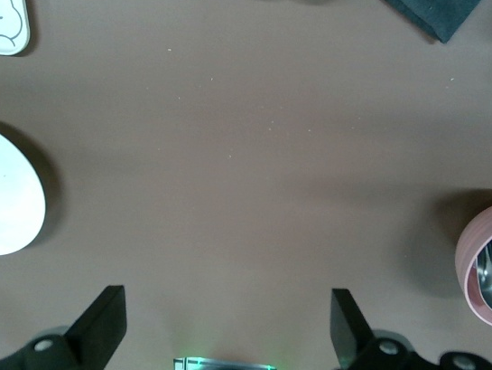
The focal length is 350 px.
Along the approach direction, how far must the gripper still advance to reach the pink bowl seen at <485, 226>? Roughly 28.5 cm ahead of the tips.
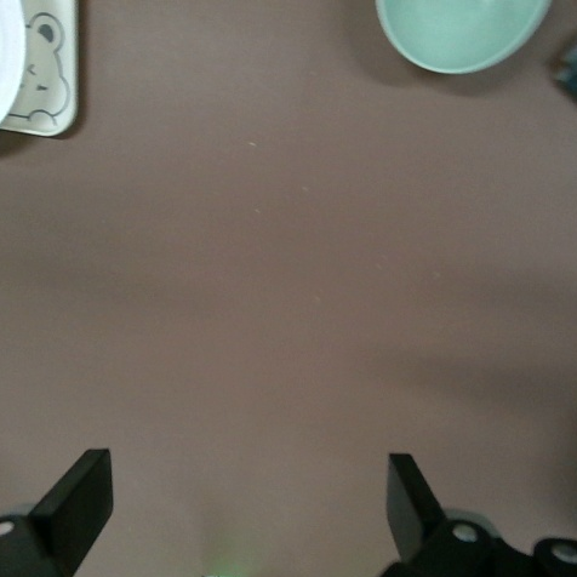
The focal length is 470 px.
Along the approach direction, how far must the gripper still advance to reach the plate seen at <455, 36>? Roughly 24.6 cm ahead of the tips.
